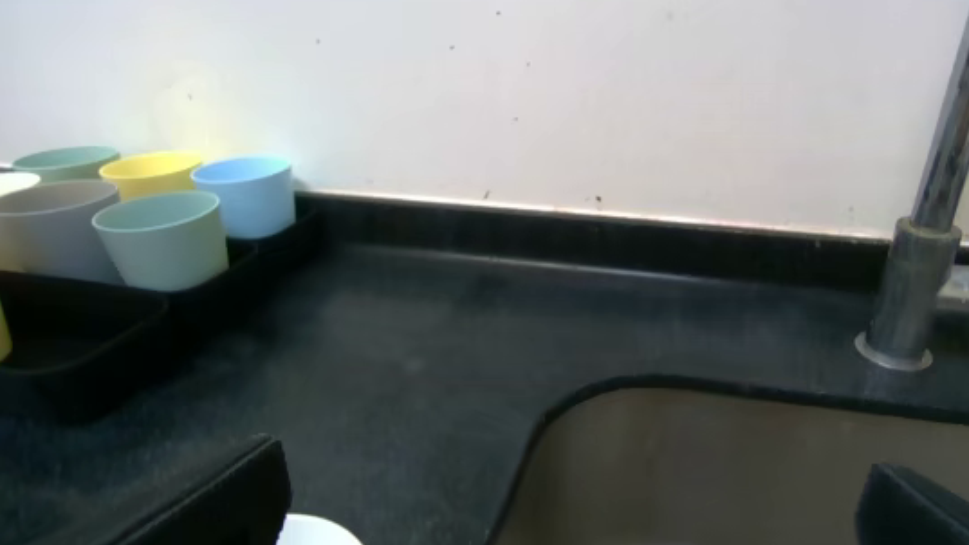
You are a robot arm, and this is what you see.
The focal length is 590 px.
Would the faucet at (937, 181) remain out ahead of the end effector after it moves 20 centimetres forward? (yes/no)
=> yes
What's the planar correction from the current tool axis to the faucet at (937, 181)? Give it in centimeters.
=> right by 20.9 centimetres; down by 3.9 centimetres
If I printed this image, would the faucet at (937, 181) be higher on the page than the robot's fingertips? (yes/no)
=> yes
